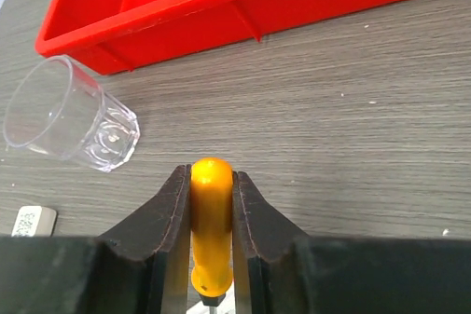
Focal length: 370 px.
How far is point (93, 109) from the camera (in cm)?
29.6
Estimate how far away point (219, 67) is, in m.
0.327
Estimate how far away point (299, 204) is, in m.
0.240
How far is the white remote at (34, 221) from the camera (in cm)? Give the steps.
True size ≈ 4.0 cm
Edge pixels: (15, 221), (55, 221)
Size in the image = 55 - 15 = 40 px
Distance = focal length × true size / size in the image = 370 × 4.0 / 40 = 37.0 cm
